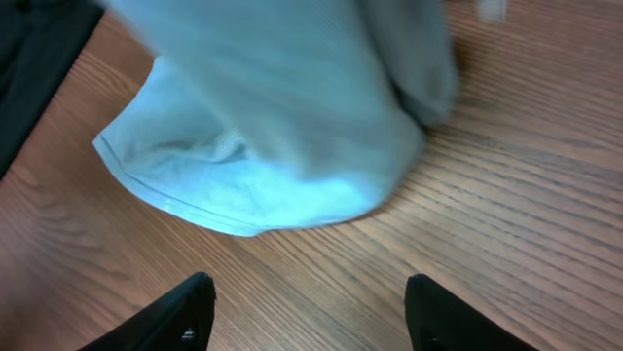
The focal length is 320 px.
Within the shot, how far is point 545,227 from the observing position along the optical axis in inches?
7.90

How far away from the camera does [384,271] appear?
22.6 cm

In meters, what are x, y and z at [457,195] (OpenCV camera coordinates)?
(0.104, 0.015, 0.222)

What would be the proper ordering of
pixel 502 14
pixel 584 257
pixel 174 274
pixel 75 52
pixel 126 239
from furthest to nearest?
pixel 75 52 > pixel 126 239 > pixel 174 274 > pixel 502 14 > pixel 584 257

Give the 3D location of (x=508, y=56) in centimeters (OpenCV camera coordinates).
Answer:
(14.7, -8.7, 22.9)

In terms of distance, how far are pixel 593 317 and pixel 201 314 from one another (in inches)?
8.83

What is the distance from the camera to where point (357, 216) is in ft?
0.790

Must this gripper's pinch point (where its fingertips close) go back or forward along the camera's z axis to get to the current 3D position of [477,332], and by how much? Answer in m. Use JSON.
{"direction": "back", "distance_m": 0.035}

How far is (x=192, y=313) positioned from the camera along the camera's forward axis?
0.260 ft

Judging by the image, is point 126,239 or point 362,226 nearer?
point 362,226

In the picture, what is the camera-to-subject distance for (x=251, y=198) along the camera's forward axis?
27.2 centimetres

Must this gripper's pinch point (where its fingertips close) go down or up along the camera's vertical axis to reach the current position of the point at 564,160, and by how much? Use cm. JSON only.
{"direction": "up", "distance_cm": 4.4}

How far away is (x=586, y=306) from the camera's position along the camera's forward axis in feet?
0.610

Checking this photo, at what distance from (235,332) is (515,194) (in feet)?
0.762

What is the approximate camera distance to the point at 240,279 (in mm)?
261

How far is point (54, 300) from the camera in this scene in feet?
1.064

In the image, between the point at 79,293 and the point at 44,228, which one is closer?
the point at 79,293

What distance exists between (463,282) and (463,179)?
69mm

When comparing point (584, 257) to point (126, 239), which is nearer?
point (584, 257)

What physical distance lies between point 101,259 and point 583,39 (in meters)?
0.447

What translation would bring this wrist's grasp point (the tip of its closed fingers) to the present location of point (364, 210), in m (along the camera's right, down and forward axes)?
(0.042, -0.008, 0.142)

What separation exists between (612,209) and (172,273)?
33.0 cm

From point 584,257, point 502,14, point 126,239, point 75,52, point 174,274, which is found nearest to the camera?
point 584,257

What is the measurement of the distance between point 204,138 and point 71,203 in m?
0.184

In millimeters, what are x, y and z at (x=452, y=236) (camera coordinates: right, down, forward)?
(99, 43, 217)

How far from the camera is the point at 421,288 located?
0.083 meters

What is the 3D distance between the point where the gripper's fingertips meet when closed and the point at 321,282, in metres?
0.152
